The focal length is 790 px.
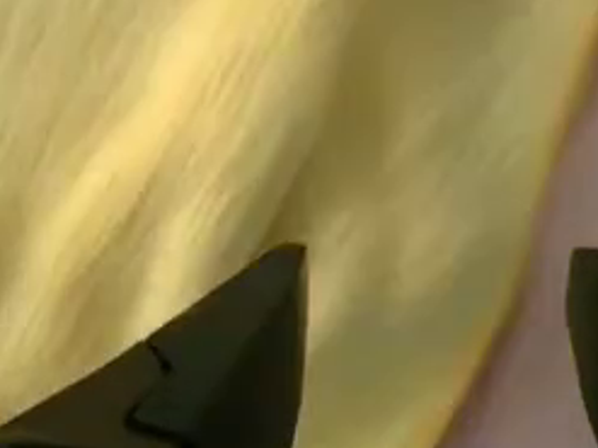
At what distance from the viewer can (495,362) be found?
16.5cm

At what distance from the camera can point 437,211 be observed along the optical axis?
16.2 centimetres

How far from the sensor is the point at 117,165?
162mm

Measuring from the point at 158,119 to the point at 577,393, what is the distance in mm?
105

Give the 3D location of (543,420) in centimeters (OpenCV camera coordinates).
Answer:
(5.2, 4.2, 16.6)

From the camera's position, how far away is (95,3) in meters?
0.16

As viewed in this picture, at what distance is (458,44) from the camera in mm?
164

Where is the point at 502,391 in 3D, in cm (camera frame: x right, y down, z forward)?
(4.3, 3.5, 16.5)

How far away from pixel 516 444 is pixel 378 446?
0.03 meters

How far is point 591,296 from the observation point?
0.312 feet

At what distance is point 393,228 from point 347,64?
3.5 cm

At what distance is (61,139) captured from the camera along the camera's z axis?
165 mm

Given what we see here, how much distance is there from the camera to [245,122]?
0.509ft

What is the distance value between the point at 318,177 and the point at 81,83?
0.05 metres

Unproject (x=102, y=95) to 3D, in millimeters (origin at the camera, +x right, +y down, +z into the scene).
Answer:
(-40, -27, 165)

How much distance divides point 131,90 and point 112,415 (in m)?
0.11

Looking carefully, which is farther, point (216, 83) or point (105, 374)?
point (216, 83)

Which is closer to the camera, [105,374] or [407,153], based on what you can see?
[105,374]

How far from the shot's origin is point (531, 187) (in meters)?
0.16

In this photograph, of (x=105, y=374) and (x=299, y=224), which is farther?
(x=299, y=224)

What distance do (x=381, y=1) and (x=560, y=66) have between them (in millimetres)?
42
